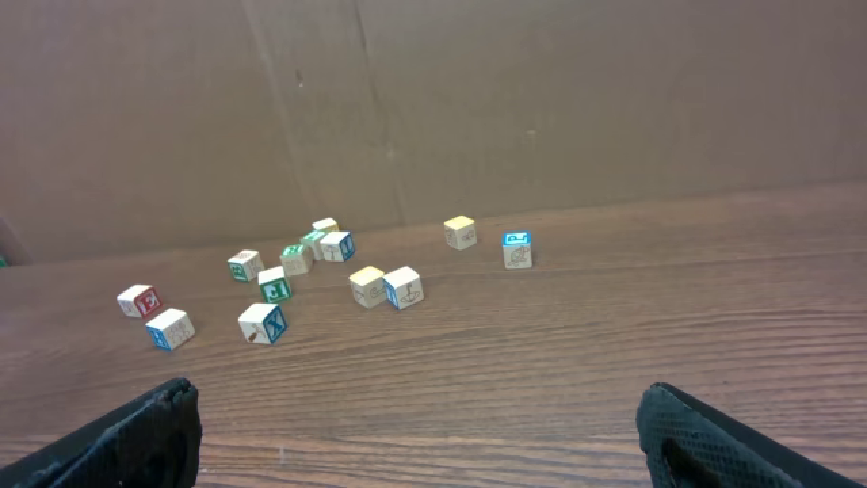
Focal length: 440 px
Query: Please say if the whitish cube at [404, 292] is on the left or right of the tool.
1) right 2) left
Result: 2)
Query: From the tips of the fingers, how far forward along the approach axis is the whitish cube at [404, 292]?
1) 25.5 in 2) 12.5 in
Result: 2)
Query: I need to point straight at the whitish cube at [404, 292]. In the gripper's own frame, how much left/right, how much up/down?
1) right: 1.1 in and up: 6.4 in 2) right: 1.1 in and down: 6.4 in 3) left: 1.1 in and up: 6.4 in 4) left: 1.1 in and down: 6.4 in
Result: 4)
